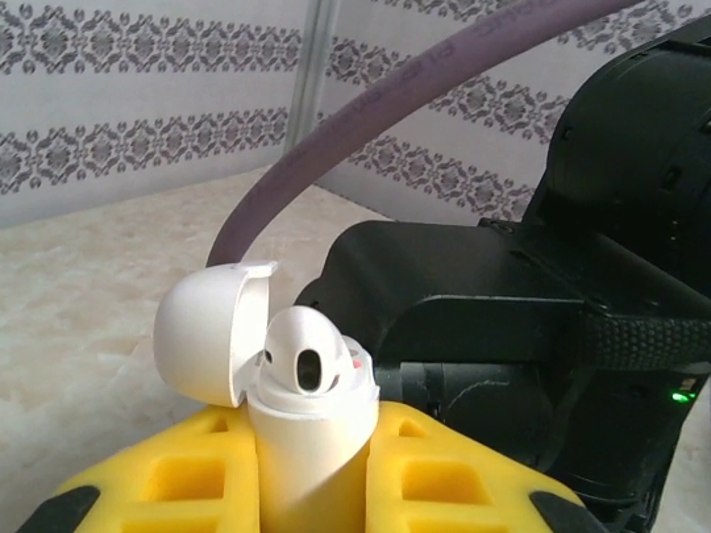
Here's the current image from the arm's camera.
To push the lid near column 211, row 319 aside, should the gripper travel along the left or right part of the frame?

left

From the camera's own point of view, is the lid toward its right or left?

left

